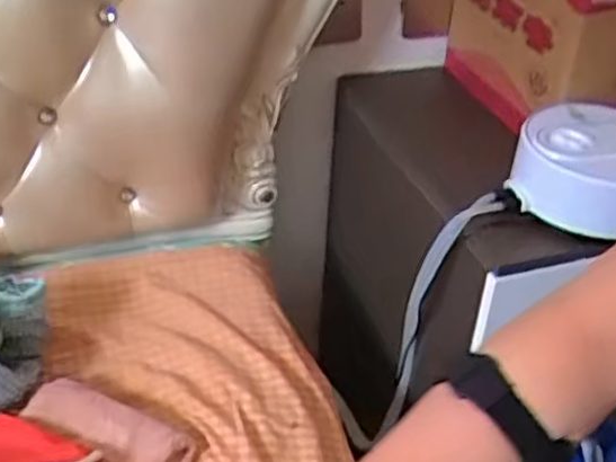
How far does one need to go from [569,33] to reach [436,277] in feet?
1.232

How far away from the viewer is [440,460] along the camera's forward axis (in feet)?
1.296

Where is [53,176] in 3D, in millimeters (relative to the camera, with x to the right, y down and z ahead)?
(-336, -72, 1055)

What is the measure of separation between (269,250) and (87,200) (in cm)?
59.8

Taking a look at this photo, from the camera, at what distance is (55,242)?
1153 millimetres

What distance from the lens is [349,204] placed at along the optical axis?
144.6cm

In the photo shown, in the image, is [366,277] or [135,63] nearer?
[135,63]

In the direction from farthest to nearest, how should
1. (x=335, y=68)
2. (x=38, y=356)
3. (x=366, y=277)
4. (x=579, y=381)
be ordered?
(x=366, y=277) > (x=335, y=68) > (x=38, y=356) > (x=579, y=381)

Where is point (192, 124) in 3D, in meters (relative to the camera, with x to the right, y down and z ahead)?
(-0.167, -0.154, 1.148)

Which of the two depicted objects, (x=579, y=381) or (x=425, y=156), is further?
(x=425, y=156)

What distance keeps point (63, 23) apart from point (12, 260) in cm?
36.0

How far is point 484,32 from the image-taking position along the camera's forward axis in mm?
1384

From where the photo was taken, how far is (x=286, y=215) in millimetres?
1609

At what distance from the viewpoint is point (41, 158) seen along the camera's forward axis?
40.51 inches

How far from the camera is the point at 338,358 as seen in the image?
1488mm

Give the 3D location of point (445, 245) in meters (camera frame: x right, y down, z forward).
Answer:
(0.175, 0.018, 1.005)

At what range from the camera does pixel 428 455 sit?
1.290ft

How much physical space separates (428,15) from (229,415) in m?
0.795

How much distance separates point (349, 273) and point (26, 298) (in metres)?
0.661

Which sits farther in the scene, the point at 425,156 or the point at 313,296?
the point at 313,296

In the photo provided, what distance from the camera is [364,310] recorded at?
4.851 ft

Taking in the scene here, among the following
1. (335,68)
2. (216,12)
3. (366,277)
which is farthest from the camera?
(366,277)

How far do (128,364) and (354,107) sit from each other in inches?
23.67
